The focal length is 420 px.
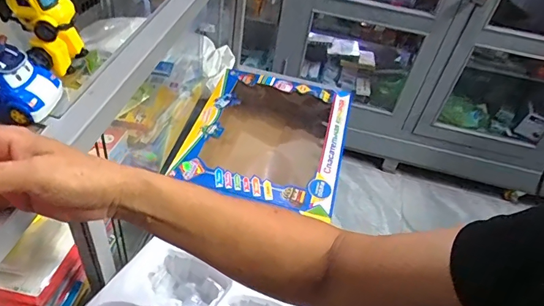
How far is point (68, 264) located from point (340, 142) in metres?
0.542

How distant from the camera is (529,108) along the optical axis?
1.727 metres

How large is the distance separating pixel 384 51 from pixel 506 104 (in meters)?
0.552

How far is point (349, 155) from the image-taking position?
2006 mm

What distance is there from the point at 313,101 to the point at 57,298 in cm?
63.9

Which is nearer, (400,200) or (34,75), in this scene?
(34,75)

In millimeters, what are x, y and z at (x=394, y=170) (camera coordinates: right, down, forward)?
(577, 87, 2034)

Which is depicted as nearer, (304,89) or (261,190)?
(261,190)

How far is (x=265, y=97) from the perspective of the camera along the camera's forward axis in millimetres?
967

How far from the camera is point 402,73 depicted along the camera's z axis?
1912 millimetres

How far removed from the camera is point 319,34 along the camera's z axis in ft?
6.165

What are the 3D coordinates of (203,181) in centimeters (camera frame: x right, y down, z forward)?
(-12.3, 5.2, 74.0)

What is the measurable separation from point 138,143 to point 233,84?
26.6 centimetres

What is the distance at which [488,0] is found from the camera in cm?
152.2

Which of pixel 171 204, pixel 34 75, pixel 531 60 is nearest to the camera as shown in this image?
pixel 171 204

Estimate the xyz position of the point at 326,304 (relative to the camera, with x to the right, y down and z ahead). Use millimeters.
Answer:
(51, 141, 384)

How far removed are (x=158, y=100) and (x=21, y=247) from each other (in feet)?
1.464

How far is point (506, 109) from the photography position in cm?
178.1

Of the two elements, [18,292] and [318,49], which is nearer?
[18,292]

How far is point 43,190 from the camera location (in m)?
0.271

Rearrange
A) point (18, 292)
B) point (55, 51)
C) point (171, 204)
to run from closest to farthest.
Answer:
point (171, 204)
point (55, 51)
point (18, 292)

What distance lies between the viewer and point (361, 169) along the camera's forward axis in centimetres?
199.9

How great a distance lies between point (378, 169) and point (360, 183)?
135 mm
